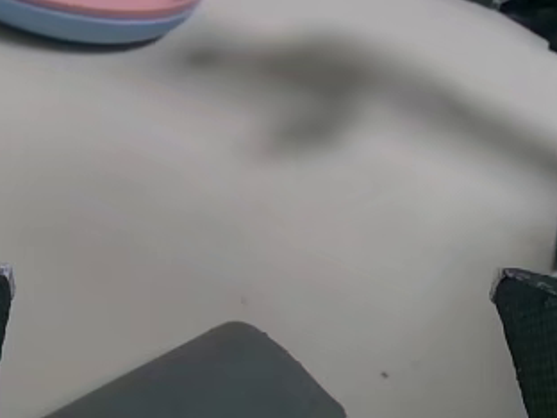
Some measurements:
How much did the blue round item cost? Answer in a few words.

Can't tell from the photo

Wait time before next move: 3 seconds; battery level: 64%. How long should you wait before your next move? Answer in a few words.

3 seconds

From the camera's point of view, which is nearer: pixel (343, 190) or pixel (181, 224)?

Pixel (181, 224) is closest.

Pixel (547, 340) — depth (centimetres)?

Estimated at 9.2 centimetres.

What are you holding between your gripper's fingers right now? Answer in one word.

Nothing

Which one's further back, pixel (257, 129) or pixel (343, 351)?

Pixel (257, 129) sits farther back.

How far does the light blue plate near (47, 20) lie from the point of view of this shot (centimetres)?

The camera is 36.1 centimetres from the light blue plate near (47, 20).

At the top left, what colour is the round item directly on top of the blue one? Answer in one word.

Pink

